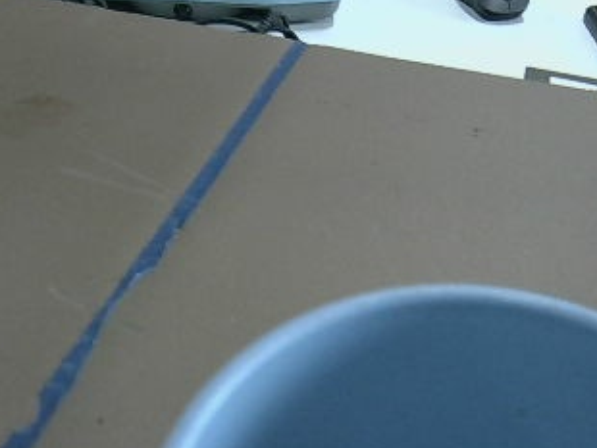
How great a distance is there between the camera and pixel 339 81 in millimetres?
542

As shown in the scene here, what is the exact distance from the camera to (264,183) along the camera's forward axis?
442 millimetres

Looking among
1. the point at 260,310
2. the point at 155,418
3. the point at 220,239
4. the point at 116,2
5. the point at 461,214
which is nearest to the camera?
the point at 155,418

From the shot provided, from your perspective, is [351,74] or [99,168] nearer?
[99,168]

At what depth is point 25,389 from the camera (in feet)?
1.039

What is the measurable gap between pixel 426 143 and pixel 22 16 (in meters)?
0.284

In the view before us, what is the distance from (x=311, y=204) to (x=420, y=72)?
0.172 metres

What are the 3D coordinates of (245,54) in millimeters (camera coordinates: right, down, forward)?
(-33, -105, 566)

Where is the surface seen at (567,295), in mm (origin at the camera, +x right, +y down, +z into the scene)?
(116, 31, 380)

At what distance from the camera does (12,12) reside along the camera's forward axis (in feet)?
1.960

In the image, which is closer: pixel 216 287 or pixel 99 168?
pixel 216 287

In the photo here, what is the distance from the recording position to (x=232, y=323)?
352 millimetres

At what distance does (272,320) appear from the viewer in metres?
0.356

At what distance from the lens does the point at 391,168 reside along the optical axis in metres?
0.461

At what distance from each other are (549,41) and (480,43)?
0.243 feet

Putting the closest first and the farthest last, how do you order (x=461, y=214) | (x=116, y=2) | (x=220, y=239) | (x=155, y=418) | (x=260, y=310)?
1. (x=155, y=418)
2. (x=260, y=310)
3. (x=220, y=239)
4. (x=461, y=214)
5. (x=116, y=2)

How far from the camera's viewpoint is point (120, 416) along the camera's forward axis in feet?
1.011

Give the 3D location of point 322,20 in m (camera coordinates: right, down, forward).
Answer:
(0.024, -0.197, 0.879)

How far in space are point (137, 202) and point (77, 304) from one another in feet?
0.253

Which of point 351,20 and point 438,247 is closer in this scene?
point 438,247

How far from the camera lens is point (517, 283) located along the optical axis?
0.385 metres

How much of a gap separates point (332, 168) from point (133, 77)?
0.144m

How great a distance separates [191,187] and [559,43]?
22.27 inches
